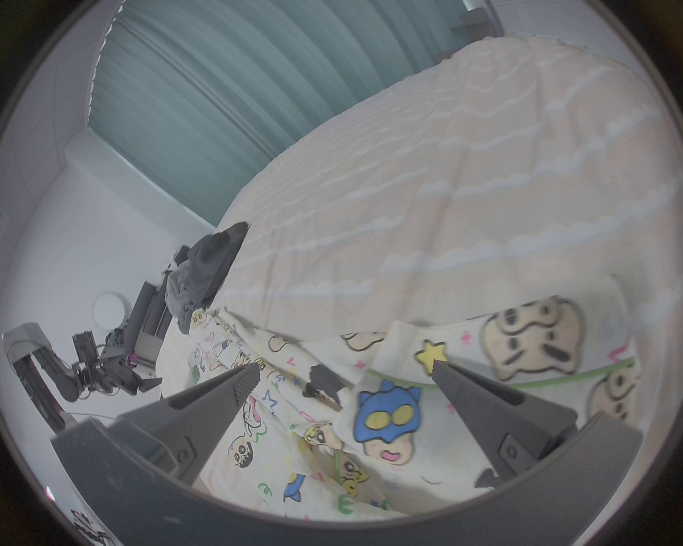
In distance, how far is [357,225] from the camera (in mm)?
228

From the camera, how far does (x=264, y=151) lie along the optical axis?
1356 millimetres

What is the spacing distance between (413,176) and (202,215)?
2881mm

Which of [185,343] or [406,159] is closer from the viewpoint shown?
[406,159]

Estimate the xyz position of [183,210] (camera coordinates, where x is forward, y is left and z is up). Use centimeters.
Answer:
(193.7, 211.6, 84.8)

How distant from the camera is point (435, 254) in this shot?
14.5cm

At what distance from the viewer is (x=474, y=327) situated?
9.2 centimetres

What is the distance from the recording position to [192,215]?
2039mm

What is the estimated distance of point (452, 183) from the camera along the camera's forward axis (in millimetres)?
161

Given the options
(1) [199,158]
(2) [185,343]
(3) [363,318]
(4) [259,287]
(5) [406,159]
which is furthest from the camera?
(1) [199,158]

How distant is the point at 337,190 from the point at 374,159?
0.087m

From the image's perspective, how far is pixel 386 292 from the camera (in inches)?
5.95

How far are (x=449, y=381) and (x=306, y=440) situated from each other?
115 mm

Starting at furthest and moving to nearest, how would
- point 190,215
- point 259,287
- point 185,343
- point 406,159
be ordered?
1. point 190,215
2. point 185,343
3. point 259,287
4. point 406,159

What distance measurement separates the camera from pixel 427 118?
0.262 m

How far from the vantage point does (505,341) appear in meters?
0.070

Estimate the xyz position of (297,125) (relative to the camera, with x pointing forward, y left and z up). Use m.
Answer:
(1.154, 0.334, 1.125)

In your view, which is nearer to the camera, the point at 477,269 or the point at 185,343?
the point at 477,269

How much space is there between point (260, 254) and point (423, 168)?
1.101ft

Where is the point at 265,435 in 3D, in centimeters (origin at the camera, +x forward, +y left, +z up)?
(13.7, 7.4, -16.0)

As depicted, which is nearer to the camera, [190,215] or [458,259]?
[458,259]

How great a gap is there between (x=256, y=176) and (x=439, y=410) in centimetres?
146.5

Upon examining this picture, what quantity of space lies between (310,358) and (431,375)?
10.2cm
